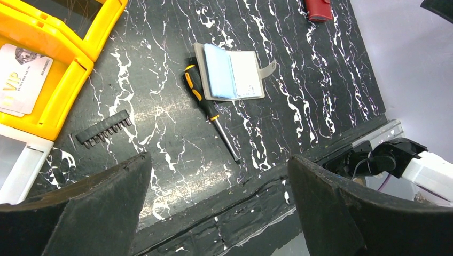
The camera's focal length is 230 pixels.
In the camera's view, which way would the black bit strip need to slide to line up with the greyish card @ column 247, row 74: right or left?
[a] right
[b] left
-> a
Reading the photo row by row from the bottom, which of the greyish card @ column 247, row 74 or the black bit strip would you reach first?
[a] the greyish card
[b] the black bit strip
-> b
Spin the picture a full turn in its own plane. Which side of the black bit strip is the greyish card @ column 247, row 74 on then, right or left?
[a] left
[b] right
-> b
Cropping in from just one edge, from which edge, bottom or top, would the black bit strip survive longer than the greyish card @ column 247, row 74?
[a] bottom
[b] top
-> b
